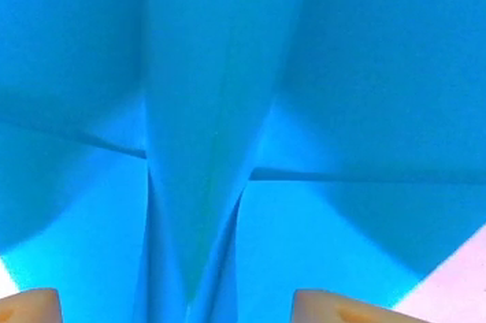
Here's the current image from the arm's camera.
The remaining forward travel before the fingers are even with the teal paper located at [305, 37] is 2.4 centimeters.
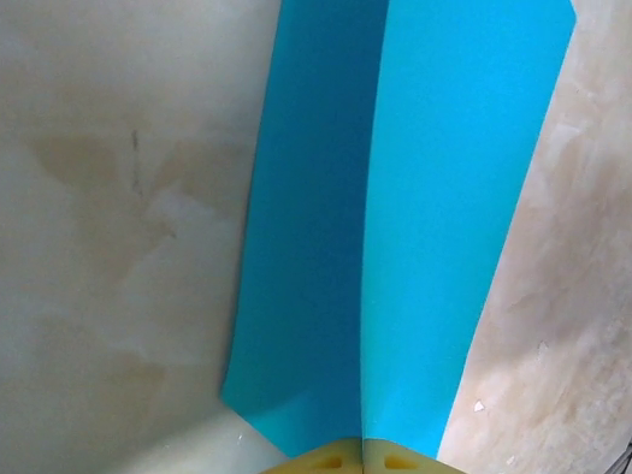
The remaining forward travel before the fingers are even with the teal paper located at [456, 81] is 4.0 centimeters.
